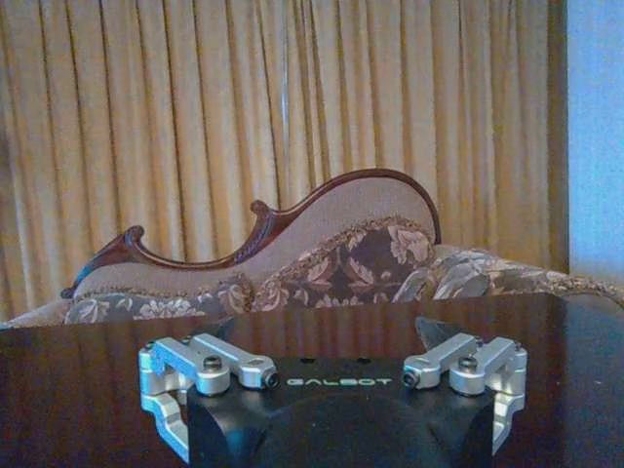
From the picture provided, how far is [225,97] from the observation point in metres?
2.142

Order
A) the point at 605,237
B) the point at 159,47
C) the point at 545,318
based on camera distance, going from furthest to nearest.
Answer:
1. the point at 159,47
2. the point at 605,237
3. the point at 545,318

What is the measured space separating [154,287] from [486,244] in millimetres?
1837

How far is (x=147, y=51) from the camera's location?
212.0cm

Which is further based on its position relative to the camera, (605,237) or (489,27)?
(489,27)

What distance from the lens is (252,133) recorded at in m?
2.164

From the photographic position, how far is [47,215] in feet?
7.157

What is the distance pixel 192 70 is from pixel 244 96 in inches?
12.46

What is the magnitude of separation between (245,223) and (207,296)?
0.795 meters

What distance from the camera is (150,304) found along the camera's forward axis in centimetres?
146.0

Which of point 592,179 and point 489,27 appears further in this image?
point 489,27

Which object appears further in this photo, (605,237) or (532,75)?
(532,75)

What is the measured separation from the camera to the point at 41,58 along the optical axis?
6.890ft

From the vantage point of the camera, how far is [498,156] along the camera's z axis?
223.7 cm

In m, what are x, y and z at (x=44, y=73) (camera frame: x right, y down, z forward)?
(-1.467, -0.913, 2.108)

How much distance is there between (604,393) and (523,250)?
2.283 m

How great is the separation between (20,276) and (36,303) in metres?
0.183

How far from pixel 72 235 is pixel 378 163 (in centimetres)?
183.9

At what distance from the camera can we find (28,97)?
211.5cm

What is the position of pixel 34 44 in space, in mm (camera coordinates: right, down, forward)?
(-1509, -1067, 2092)

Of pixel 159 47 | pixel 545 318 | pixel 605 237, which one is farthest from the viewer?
pixel 159 47

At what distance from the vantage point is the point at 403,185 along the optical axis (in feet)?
5.556

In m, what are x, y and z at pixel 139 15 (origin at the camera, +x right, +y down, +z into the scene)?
(-0.935, -1.240, 2.109)
